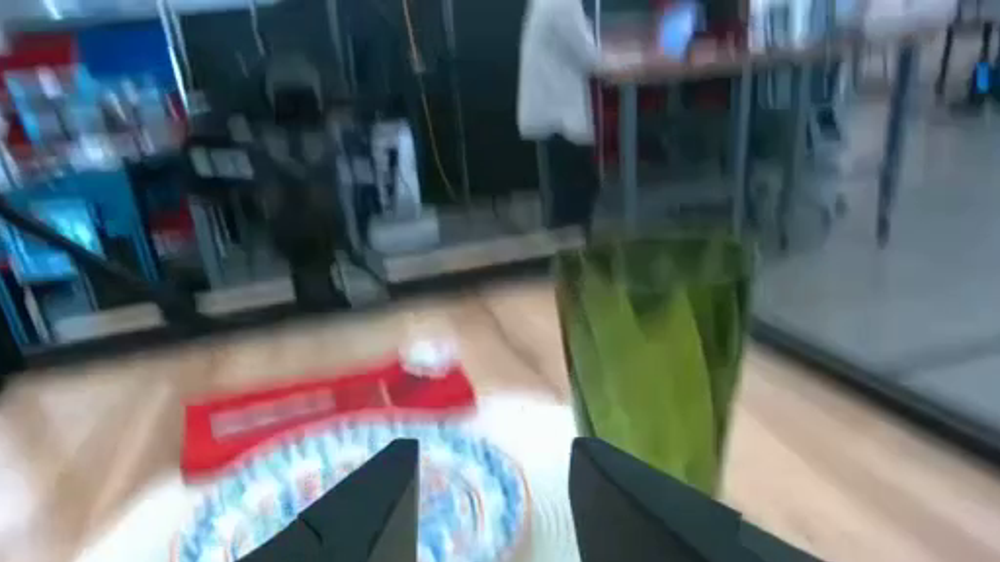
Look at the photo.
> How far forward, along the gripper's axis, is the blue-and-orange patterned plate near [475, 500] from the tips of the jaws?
21.8 cm.
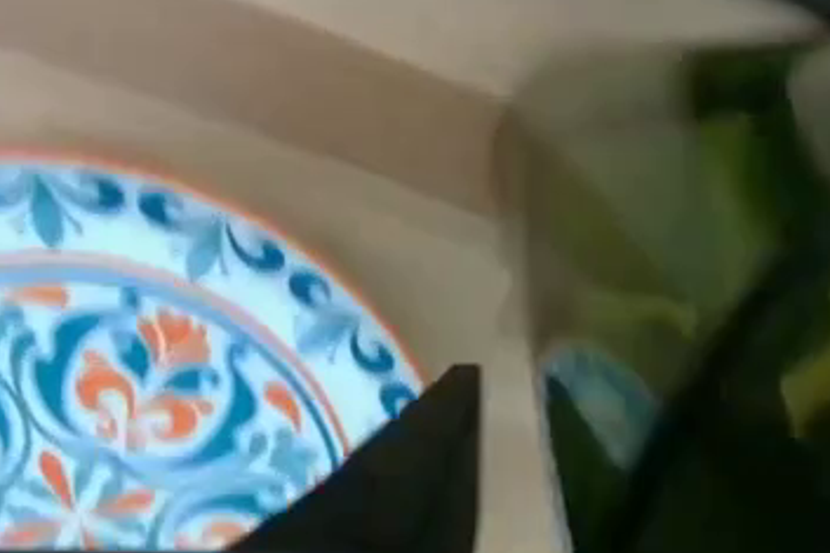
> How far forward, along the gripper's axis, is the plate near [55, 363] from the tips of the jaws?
7.3 cm.
